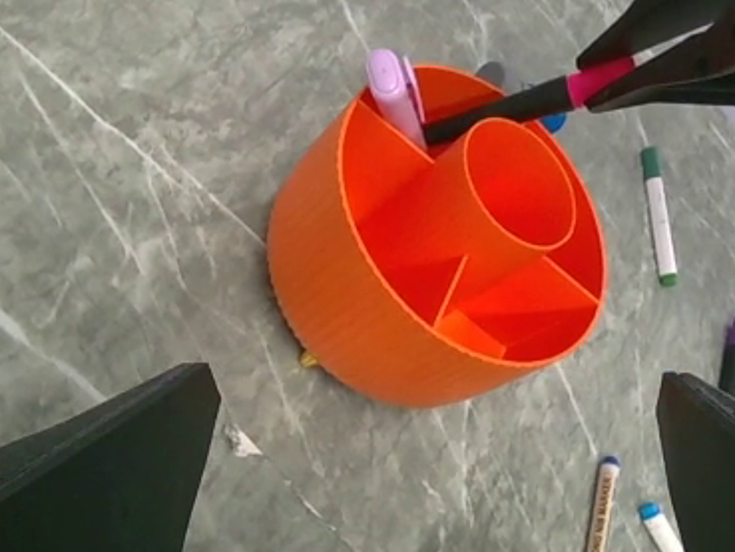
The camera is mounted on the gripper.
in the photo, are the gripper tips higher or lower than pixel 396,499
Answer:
higher
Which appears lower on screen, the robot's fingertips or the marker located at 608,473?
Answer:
the marker located at 608,473
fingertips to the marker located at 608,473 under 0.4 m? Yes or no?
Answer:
yes
